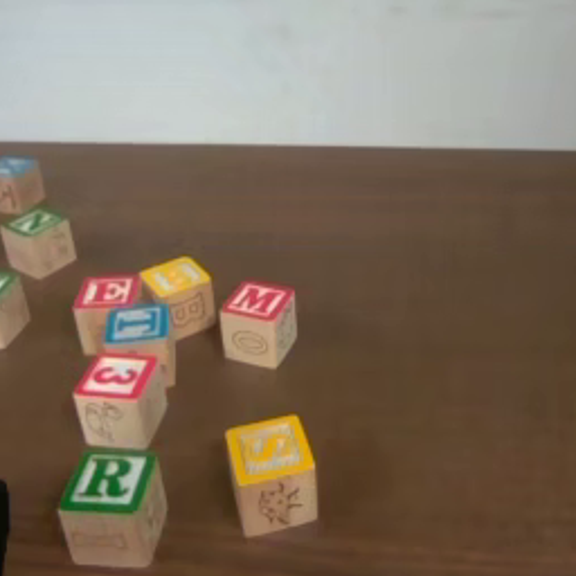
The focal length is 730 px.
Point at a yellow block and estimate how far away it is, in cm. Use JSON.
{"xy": [271, 455], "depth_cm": 28.6}
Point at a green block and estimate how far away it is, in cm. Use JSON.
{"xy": [111, 478], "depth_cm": 27.7}
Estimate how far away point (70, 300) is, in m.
0.433
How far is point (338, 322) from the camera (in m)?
0.412
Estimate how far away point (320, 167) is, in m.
0.592
